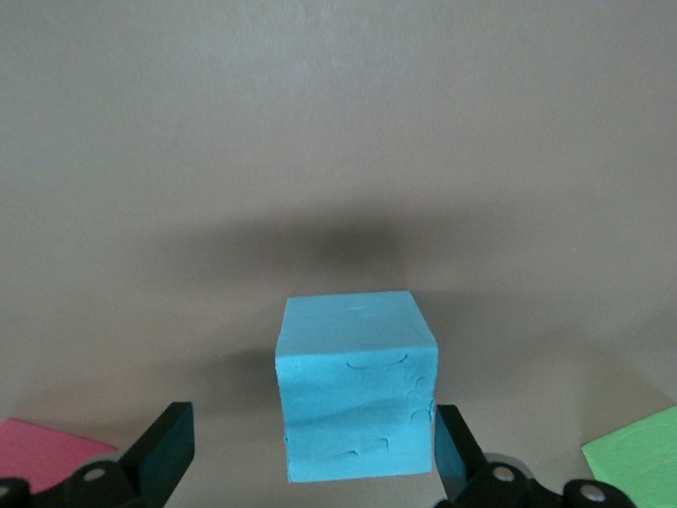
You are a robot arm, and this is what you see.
Q1. alignment move for the block at (355,355)? Use inches.
A1. 0.6 inches to the right and 1.1 inches up

Q2. Tell me the distance from the camera to the block at (355,355). Use inches.
A2. Around 5.8 inches

